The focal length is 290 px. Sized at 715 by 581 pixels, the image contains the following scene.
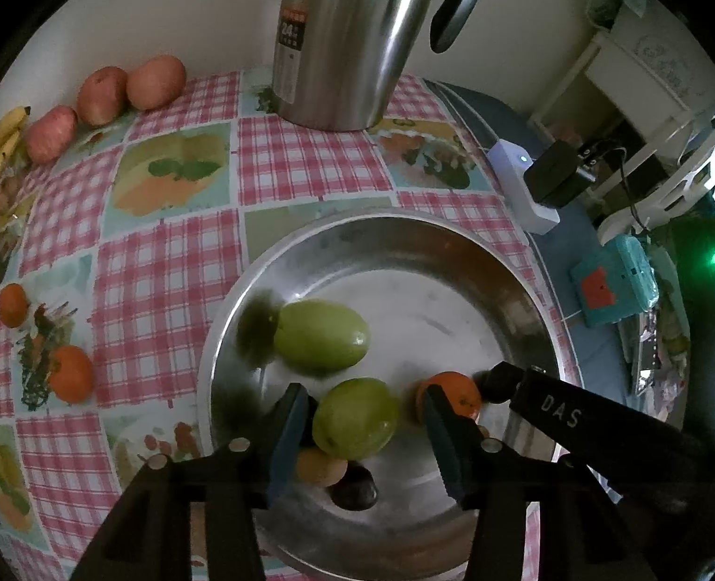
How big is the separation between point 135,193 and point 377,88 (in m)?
0.227

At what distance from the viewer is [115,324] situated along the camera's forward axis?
0.139 meters

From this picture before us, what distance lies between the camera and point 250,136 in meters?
0.220

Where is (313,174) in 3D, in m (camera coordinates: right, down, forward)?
(-0.035, -0.094, 0.216)

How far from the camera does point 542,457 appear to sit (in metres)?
0.144

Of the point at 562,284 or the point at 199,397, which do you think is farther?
the point at 562,284

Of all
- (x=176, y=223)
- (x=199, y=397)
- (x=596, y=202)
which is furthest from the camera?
(x=596, y=202)

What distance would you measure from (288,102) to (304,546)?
33.1 cm

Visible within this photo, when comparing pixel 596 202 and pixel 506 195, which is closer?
pixel 506 195

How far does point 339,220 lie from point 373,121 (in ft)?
0.525

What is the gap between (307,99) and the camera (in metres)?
0.215

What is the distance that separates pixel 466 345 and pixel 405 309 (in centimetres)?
5.2

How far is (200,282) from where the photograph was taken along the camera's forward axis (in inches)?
6.50

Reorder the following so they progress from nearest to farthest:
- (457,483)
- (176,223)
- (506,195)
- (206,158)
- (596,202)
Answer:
(457,483)
(176,223)
(206,158)
(506,195)
(596,202)

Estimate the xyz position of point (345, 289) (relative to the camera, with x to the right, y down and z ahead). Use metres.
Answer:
(-0.008, -0.001, 0.182)

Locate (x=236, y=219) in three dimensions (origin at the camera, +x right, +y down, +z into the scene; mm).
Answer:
(-85, -52, 187)

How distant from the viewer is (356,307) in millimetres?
182

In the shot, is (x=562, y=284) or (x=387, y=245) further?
(x=562, y=284)

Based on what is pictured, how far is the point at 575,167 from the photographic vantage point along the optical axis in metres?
0.183

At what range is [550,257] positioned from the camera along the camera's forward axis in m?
0.255

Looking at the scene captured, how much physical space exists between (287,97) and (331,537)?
0.335 metres

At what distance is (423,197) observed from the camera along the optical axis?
0.765 feet

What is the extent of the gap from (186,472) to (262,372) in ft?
0.293
